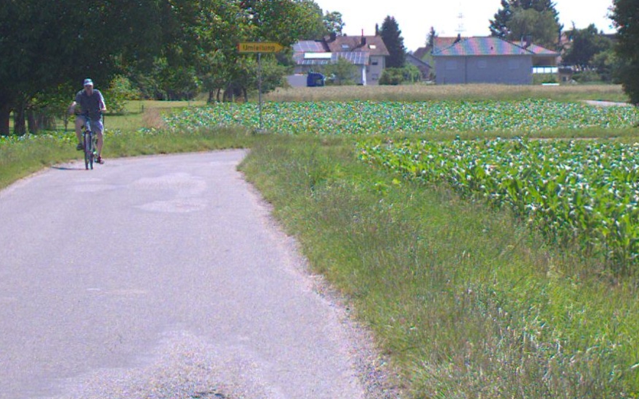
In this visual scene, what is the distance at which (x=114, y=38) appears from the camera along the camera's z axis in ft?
256

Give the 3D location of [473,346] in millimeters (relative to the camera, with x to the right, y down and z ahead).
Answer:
(756, 712, 12335)

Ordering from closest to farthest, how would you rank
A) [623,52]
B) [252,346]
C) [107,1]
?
[252,346], [623,52], [107,1]

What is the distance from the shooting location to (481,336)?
11.8 metres

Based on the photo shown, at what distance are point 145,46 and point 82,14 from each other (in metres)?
2.18

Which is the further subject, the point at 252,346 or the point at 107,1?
the point at 107,1

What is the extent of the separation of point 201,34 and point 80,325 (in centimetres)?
6325

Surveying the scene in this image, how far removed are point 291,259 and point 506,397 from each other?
34.4 feet

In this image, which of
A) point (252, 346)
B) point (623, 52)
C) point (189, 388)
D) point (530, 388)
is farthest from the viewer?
point (623, 52)

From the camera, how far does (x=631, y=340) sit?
12.6 metres

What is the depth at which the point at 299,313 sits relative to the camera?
15720 millimetres

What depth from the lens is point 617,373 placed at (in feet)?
34.4

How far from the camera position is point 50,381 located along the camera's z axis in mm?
12185

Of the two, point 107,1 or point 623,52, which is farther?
point 107,1

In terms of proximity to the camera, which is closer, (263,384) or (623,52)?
(263,384)

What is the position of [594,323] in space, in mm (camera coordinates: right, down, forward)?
(1469, 656, 13453)

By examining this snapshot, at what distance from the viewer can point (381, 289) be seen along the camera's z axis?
16533 mm

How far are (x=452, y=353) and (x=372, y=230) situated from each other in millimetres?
7741

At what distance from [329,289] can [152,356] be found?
4236 millimetres

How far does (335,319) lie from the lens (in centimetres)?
1545

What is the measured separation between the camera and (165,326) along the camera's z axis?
49.3 feet

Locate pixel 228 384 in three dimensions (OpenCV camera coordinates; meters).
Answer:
(-0.44, 0.89, 12.18)

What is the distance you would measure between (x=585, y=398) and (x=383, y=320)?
5286mm
